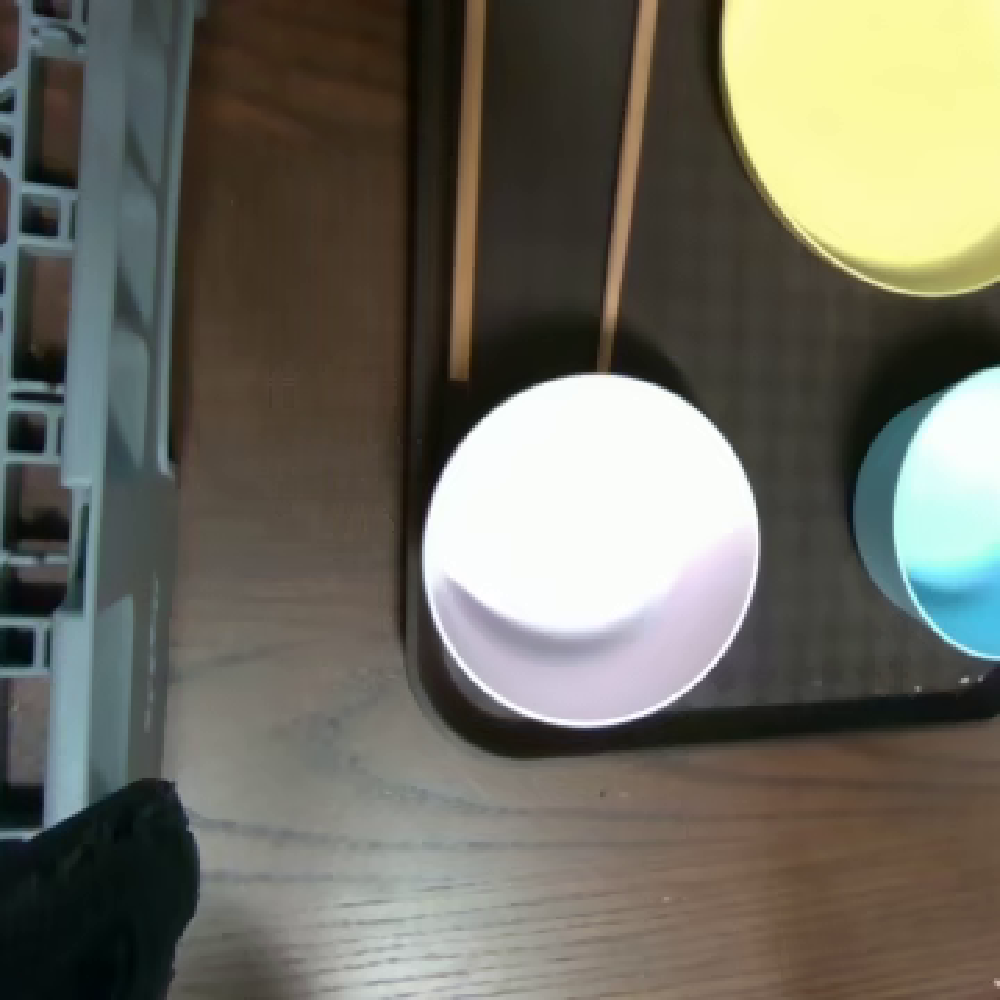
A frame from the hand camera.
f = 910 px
<question>distance left right from fingers to the round yellow plate at (912,101) in cm? A rough figure will do. Answer in JSON. Count right as positive.</question>
<answer>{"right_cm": 13}</answer>
<question>the depth at the round yellow plate at (912,101) in cm? A rough figure will do. Answer in JSON.</question>
<answer>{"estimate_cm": 39}</answer>
<question>Does the cup at (993,473) appear on the left or right relative to the tool tip? Answer in JSON.</question>
<answer>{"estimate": "right"}</answer>
<question>Along the approach axis only, how far from the fingertips to the cup at (993,473) in cm? A rough figure will do. Answer in JSON.</question>
<answer>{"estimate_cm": 30}</answer>
<question>Gripper needs to go left or right to reach the thin wooden chopstick at (634,101)? Answer in JSON.</question>
<answer>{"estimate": "right"}</answer>
<question>how much further forward from fingertips to the thin wooden chopstick at (634,101)
(in cm) A rough figure will do. Answer in JSON.</question>
<answer>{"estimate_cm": 31}</answer>
<question>How much does the wrist need to advance for the fingertips to be even with the black tray at (801,351) in cm? A rough figure will do. Answer in JSON.</question>
<answer>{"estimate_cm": 30}</answer>
<question>Left/right offset of the black tray at (801,351) with respect to the end effector in cm? A rough figure will do. Answer in JSON. Positive means right.</question>
<answer>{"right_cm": 8}</answer>
